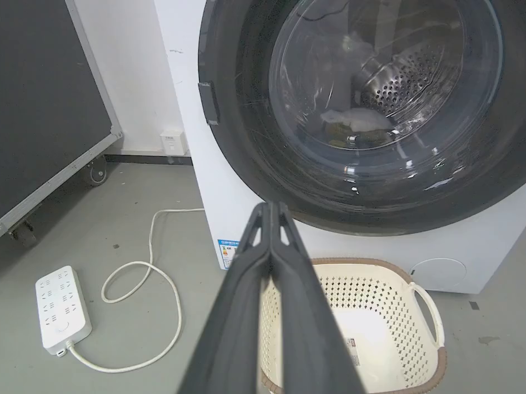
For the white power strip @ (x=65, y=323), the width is 0.109 m.
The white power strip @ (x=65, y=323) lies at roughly 0.611 m from the camera.
